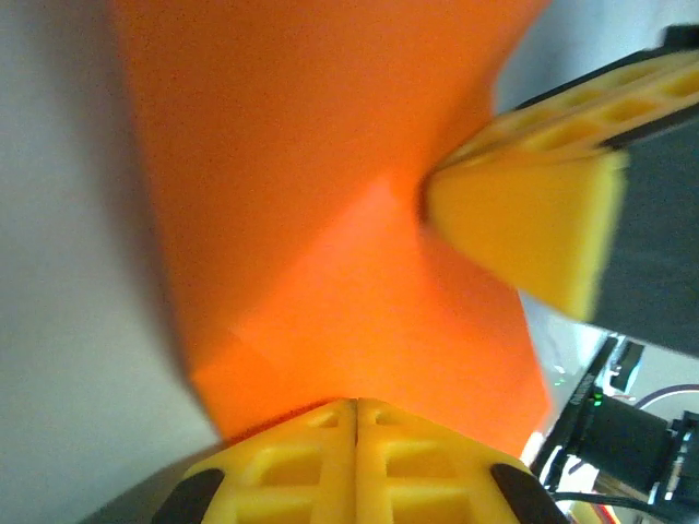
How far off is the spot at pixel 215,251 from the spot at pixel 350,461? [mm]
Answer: 38 millimetres
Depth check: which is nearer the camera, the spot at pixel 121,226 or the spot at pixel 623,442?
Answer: the spot at pixel 121,226
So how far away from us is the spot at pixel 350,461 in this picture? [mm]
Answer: 65 millimetres
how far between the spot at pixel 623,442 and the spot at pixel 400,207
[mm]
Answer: 358 millimetres
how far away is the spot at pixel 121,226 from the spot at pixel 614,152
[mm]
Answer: 75 millimetres
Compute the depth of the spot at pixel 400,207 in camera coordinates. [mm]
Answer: 94 millimetres
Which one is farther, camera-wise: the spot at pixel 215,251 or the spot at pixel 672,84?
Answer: the spot at pixel 672,84
